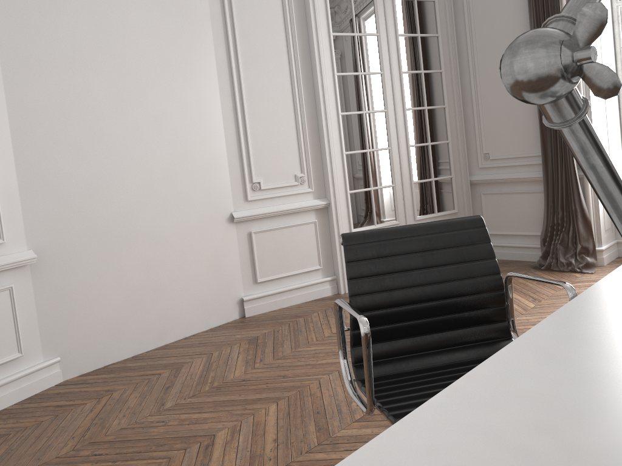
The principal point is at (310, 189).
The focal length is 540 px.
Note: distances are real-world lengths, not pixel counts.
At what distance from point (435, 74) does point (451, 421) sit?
4.55 meters

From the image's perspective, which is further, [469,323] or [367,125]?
[367,125]

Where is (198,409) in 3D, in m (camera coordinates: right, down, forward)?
(-0.55, 1.08, 2.64)

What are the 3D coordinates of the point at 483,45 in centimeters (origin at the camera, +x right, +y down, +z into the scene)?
(161, -135, 502)

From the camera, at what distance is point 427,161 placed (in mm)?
4976

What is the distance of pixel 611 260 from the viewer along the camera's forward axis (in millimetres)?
4589

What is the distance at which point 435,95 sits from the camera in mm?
5022

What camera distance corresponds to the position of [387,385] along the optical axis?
148cm

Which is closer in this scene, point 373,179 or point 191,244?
point 191,244

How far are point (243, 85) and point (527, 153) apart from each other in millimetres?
2615

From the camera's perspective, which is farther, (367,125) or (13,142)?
(367,125)

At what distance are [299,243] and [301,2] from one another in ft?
6.49

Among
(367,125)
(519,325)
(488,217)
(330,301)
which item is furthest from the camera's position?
(488,217)

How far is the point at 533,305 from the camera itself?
3651mm

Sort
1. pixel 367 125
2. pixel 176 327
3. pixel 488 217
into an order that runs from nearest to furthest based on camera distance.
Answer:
pixel 176 327 < pixel 367 125 < pixel 488 217

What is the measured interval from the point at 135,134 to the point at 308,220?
1.56m

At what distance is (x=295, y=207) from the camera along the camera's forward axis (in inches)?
170

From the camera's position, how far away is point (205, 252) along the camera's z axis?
3938 millimetres

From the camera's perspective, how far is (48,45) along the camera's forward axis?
10.6 feet

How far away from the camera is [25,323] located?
3.07 m

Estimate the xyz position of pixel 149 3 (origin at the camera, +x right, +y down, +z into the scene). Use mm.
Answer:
(-1110, -1279, 3697)

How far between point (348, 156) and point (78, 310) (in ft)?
7.84

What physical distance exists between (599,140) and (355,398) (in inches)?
53.9
